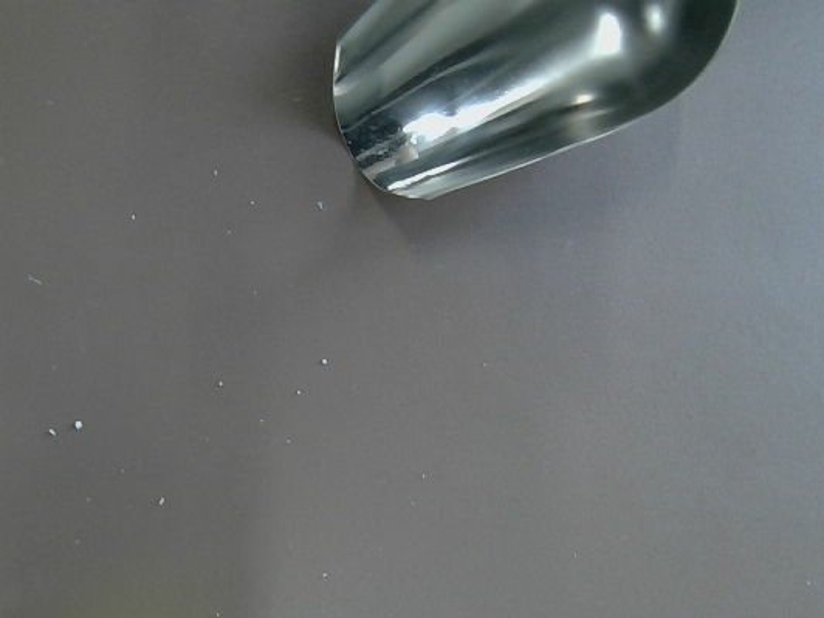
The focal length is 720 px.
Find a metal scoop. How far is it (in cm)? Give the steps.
Location: (459, 92)
Endpoints: (335, 99), (669, 99)
Size in pixels = 669 - 335 = 334 px
Physical size ≈ 12.5 cm
Depth = focal length * physical size / size in pixels = 720 * 12.5 / 334 = 26.9 cm
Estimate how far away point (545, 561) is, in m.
0.30
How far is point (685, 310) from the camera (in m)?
0.30
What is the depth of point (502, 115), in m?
0.27
